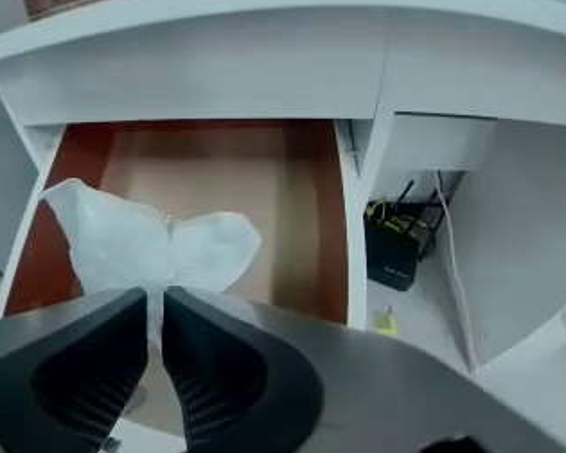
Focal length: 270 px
The box located at (399, 229) is how far from the camera?
Answer: It's about 86.9 cm away.
checking depth order, the drawer located at (221, 159) or the point at (171, 245) nearer the camera?
Answer: Looks like the point at (171, 245).
From the camera, how far is the point at (376, 277)?
Answer: I'd estimate 81.2 cm.
